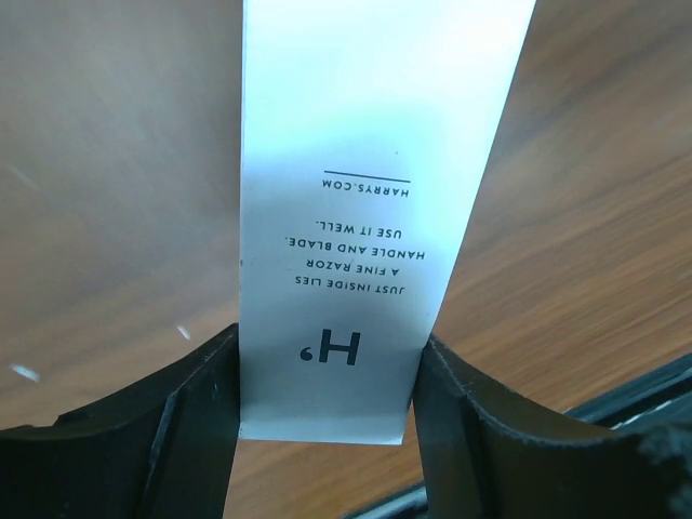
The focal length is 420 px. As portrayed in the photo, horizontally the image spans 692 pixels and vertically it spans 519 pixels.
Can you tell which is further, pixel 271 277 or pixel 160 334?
pixel 160 334

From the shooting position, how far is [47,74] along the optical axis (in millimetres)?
177

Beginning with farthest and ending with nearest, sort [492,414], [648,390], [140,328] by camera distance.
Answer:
[648,390] → [140,328] → [492,414]

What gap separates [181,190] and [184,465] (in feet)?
0.495

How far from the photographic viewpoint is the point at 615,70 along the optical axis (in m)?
0.213

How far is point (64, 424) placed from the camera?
65 millimetres

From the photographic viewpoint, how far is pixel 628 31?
0.206 meters

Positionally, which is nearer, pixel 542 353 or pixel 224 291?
pixel 224 291

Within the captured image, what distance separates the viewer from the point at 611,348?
291mm

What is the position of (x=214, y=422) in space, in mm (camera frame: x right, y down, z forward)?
(-34, 39, 103)

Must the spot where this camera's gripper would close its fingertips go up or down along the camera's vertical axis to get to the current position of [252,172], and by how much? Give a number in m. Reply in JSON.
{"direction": "up", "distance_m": 0.045}

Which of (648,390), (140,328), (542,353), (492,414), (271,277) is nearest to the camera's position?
(492,414)

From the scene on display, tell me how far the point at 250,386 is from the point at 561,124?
0.202m

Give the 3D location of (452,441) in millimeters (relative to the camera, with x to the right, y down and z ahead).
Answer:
(20, 36, 85)

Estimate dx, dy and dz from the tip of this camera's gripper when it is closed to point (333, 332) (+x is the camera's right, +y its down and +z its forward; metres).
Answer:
(0.003, -0.005, -0.032)

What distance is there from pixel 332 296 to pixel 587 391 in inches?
10.92

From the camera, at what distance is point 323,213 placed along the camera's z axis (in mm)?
99

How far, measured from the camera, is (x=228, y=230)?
0.216 meters

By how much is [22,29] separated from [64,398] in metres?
0.190

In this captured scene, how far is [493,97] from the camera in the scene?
0.294 feet

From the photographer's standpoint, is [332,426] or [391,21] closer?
[391,21]

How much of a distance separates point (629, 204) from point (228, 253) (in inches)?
9.14

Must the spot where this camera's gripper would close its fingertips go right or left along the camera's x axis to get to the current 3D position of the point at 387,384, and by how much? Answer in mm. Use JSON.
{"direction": "right", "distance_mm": 19}

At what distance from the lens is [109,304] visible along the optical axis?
222 millimetres

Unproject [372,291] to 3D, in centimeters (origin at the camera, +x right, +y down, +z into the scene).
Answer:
(0.5, 0.7, 11.0)

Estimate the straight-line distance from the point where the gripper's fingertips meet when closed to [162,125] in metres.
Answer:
0.125

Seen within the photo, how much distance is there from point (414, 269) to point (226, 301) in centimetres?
15.2
